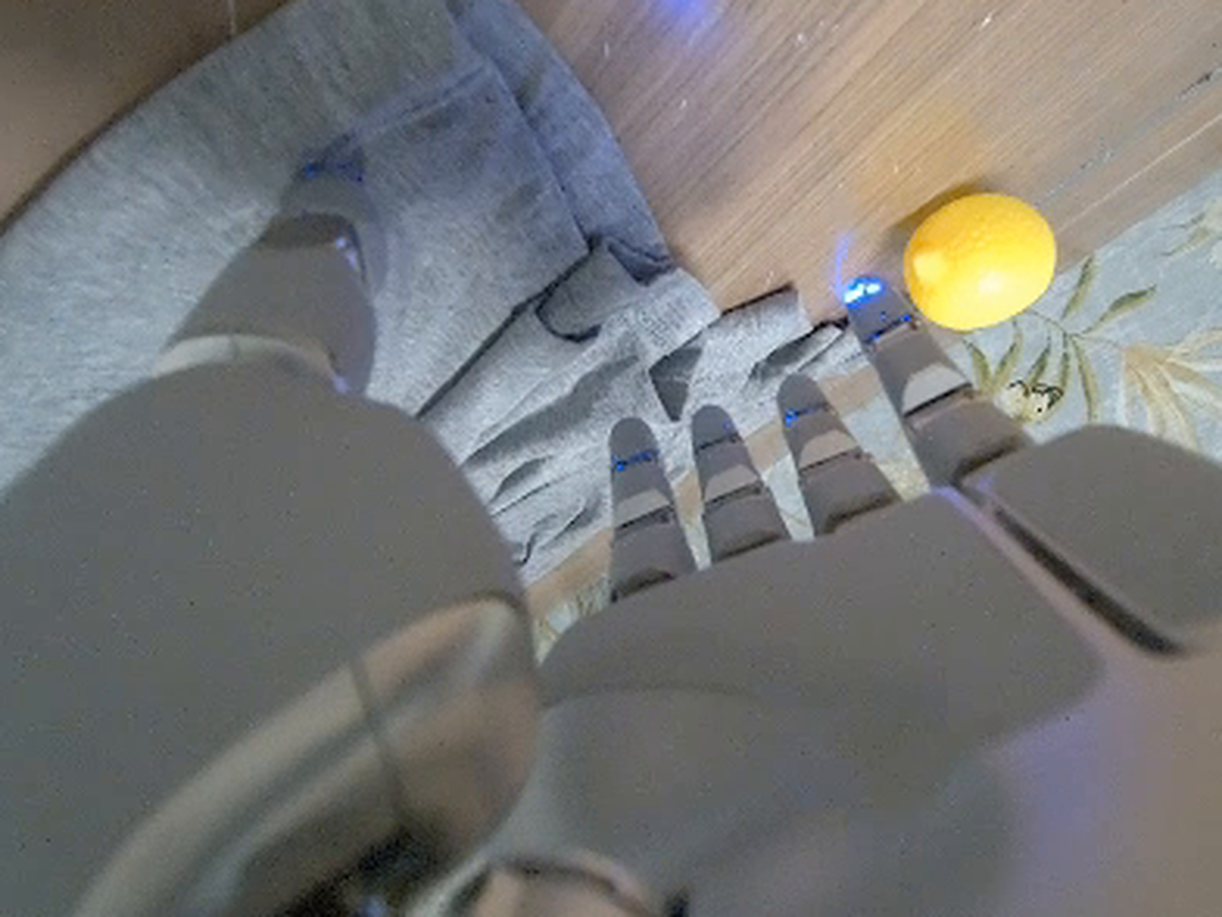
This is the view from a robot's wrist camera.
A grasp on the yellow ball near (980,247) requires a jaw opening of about 2.6in.
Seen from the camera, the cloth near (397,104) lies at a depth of 4.9in.
